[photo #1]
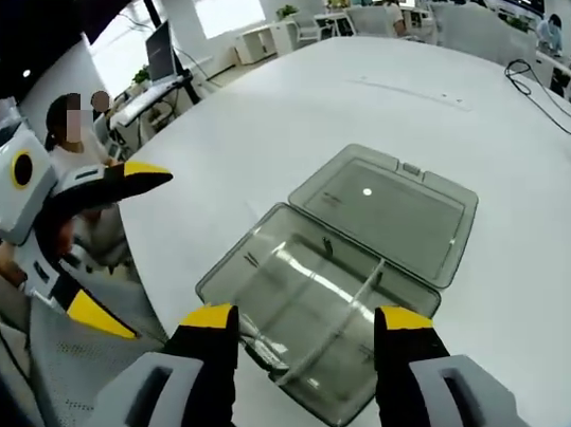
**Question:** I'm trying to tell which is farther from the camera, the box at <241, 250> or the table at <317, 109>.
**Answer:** the table

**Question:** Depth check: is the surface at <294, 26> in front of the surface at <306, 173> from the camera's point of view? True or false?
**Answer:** false

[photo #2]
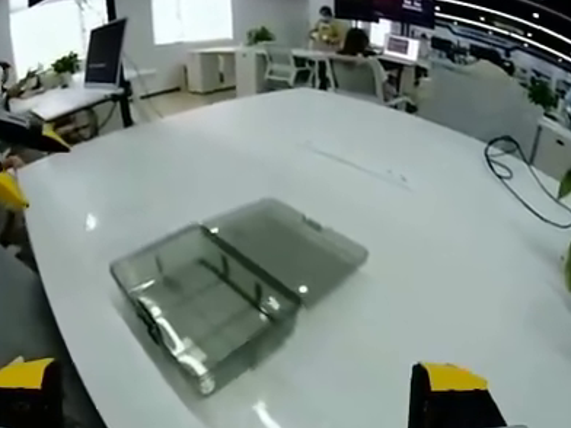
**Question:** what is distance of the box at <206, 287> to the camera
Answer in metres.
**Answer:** 0.323 meters

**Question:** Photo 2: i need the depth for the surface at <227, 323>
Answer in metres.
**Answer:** 0.284 meters

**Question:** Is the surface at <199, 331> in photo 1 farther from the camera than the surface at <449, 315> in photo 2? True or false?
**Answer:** false

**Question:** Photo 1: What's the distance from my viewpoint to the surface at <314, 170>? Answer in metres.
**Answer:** 0.290 meters

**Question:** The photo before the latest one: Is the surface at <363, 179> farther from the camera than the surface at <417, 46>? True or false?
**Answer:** false

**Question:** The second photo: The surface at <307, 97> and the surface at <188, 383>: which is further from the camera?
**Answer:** the surface at <307, 97>

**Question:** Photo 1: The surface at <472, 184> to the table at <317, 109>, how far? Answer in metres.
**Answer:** 0.303 meters

